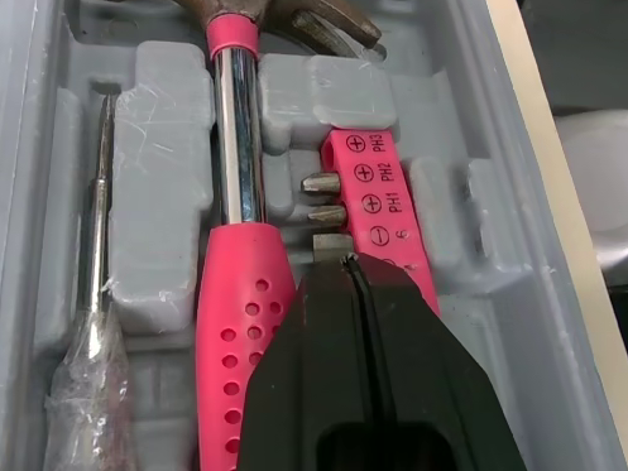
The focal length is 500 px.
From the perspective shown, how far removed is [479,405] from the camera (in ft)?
0.20

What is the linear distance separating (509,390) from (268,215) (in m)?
0.06

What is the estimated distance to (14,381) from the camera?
0.262 feet

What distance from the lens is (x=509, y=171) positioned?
0.377ft

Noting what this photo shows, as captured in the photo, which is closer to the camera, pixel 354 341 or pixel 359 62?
pixel 354 341

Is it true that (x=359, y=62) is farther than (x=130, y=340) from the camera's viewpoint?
Yes

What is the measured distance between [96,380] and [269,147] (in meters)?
0.06

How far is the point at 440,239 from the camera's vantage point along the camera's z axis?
0.355 feet

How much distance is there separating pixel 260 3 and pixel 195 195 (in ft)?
0.17

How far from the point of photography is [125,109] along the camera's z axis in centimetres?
10.1

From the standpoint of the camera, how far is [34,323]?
8.4 cm

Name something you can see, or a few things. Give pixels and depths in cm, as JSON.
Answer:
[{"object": "hammer", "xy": [239, 220], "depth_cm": 9.6}, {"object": "slim screwdriver", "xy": [96, 258], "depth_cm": 8.9}, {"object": "pink bit holder", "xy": [374, 193], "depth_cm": 10.6}]

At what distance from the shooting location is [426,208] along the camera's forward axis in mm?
109

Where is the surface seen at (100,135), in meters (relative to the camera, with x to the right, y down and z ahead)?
(-0.044, -0.020, 0.100)

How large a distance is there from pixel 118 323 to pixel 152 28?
7.3 centimetres

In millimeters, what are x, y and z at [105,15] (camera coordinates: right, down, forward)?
(-50, -53, 117)

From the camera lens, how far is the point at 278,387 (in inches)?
2.56
